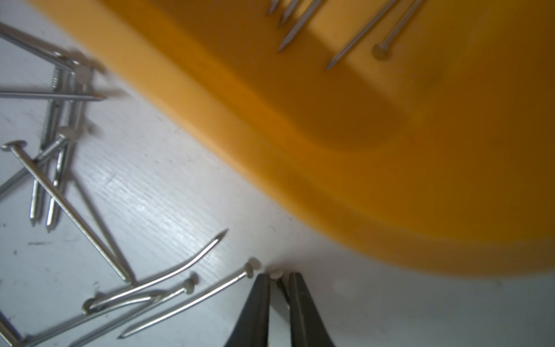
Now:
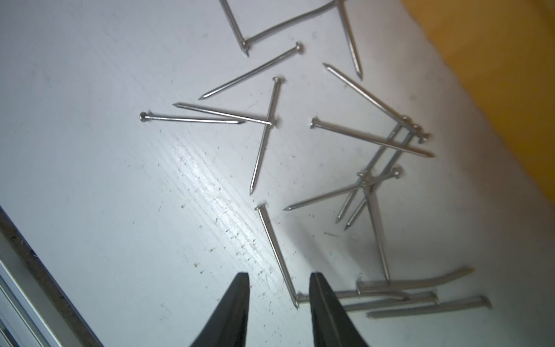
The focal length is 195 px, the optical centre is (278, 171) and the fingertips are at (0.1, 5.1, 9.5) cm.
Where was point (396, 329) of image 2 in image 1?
[162, 339]
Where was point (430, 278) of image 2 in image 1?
[183, 259]
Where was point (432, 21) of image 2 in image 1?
out of view
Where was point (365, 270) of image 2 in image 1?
[101, 277]
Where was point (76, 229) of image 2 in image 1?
out of view
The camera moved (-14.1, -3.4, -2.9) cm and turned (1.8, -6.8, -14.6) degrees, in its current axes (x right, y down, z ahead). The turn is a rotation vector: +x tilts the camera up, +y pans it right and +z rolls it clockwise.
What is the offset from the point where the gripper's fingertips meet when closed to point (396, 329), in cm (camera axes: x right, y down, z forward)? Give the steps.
Match in image 1: (162, 339)
Lens distortion: small
With the camera's turn undone = (162, 339) rotated by (-1.8, 6.8, 14.6) degrees = (152, 307)
Disparity in x = 152 − 396 = -244 px
Pixels from centre = 152 − 278 = -126 px
Depth = (focal length × move right − pixels from centre × move ahead) / disparity = (195 × (-14.1) − (-126) × (-2.9)) / (-244) = (-2749.5 − 365.4) / (-244) = -3114.9 / (-244) = 12.8 cm
Right of the camera ≈ 7.8 cm
Down from the camera ≈ 9.7 cm
Offset = (right, down, depth) − fingertips = (7.8, 9.7, 12.8) − (0.1, 5.1, 9.5) = (7.7, 4.6, 3.3) cm
Between the fingers? no
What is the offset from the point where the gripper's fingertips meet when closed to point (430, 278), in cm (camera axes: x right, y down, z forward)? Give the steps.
Match in image 1: (183, 259)
Lens distortion: small
With the camera's turn undone = (183, 259) rotated by (-1.8, 6.8, 14.6) degrees = (190, 238)
Disparity in x = 190 − 430 = -240 px
Pixels from centre = 190 − 278 = -88 px
Depth = (focal length × move right − pixels from centre × move ahead) / disparity = (195 × (-14.1) − (-88) × (-2.9)) / (-240) = (-2749.5 − 255.2) / (-240) = -3004.7 / (-240) = 12.5 cm
Right of the camera ≈ 9.8 cm
Down from the camera ≈ 6.4 cm
Offset = (right, down, depth) − fingertips = (9.8, 6.4, 12.5) − (0.1, 5.1, 9.5) = (9.7, 1.3, 3.0) cm
Between the fingers? no
